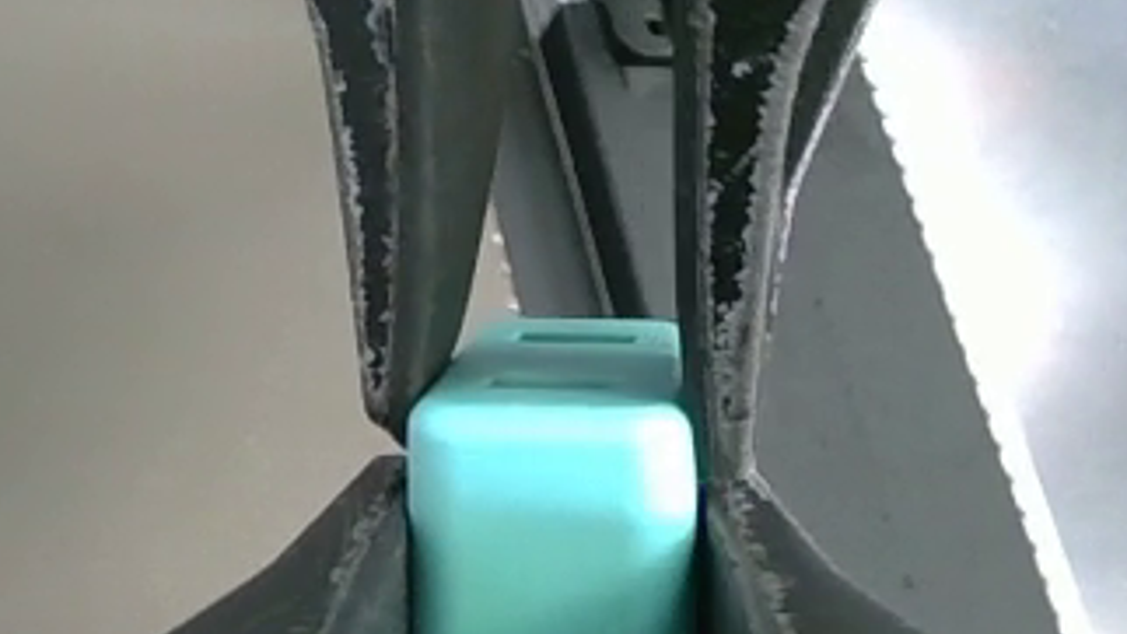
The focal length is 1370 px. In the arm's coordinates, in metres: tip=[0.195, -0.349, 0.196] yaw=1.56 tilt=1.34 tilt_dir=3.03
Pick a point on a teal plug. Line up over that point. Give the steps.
Teal plug: at (551, 446)
Going straight down, the gripper lands at: (558, 493)
Gap right in the image ≈ -0.014 m
Gap up in the image ≈ -0.007 m (measured parallel to the ground, though from here the point appears above the landing spot)
Image right, in the arm's axes = (cos(yaw), sin(yaw)) = (cos(1.56), sin(1.56)) = (0.011, 1.000)
Image up, in the arm's axes = (-sin(yaw), cos(yaw)) = (-1.000, 0.011)
Move = gap right * image right + gap up * image up = -0.014 * (0.011, 1.000) + (-0.007) * (-1.000, 0.011) = (0.007, -0.014) m
Target = tip + move = (0.195, -0.349) + (0.007, -0.014) = (0.202, -0.363) m
Length of the move = sqrt(0.007^2 + (-0.014)^2) = 0.016 m
Lined up before the move (within 0.02 m)? 0.016 < 0.02, so yes
